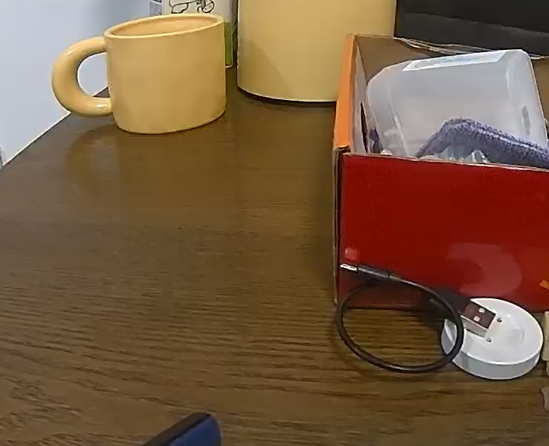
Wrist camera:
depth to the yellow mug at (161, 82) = 16 inches
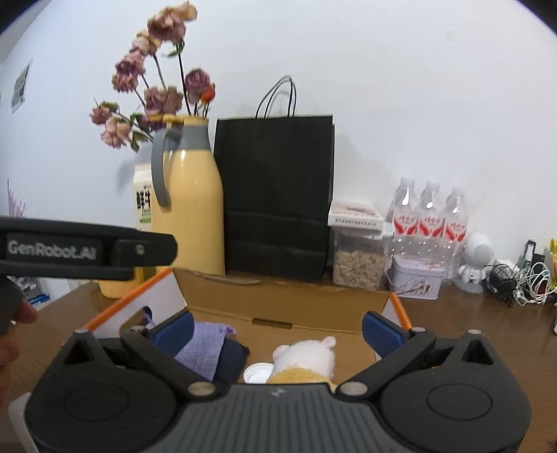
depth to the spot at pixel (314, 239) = 19 inches
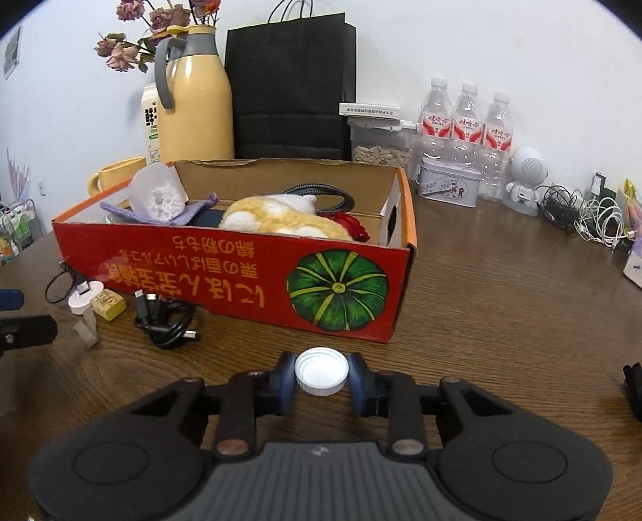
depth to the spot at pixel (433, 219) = 15 inches
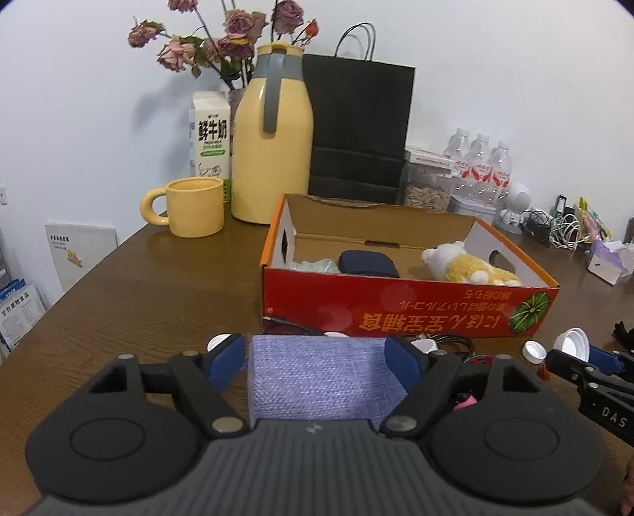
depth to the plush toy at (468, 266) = 11 inches
